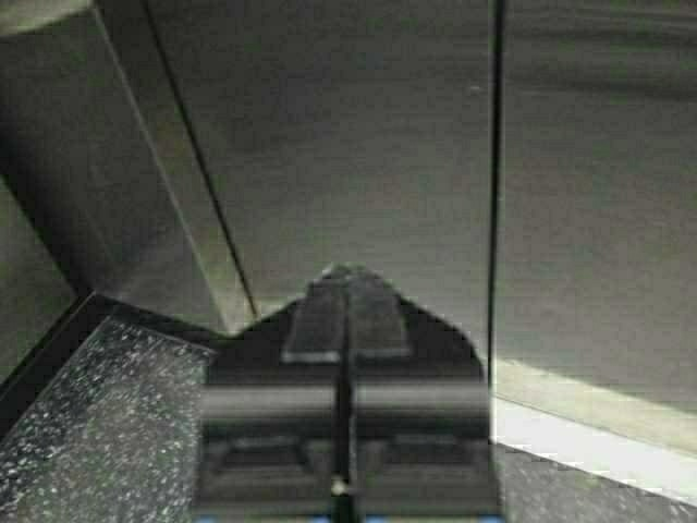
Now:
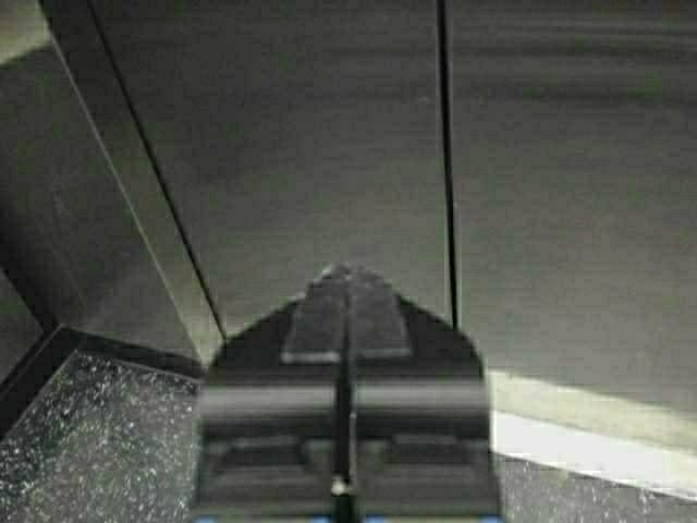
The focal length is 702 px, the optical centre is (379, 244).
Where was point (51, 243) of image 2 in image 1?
[87, 210]
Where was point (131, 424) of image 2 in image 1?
[158, 395]
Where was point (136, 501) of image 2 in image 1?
[160, 474]
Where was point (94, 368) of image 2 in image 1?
[125, 337]
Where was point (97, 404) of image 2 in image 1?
[126, 373]
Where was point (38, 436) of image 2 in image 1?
[67, 401]
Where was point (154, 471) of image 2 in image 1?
[178, 444]
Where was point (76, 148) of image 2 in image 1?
[114, 117]
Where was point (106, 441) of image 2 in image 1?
[133, 411]
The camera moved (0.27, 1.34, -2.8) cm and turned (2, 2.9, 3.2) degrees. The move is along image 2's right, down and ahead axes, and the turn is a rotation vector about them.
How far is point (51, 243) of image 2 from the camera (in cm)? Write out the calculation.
In image 1: (87, 210)
Lens distortion: small
Corrected for the turn = (87, 210) rotated by (-2, -2.9, -3.2) degrees = (44, 252)
Disparity in y = 252 − 243 = 9 px, too small to triangulate
Depth by eye ≈ 108.9 cm
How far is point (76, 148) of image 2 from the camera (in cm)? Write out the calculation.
In image 1: (114, 117)
Lens distortion: small
Corrected for the turn = (114, 117) rotated by (-2, -2.9, -3.2) degrees = (68, 156)
Disparity in x = 68 − 76 = -8 px, too small to triangulate
Depth by eye ≈ 88.9 cm
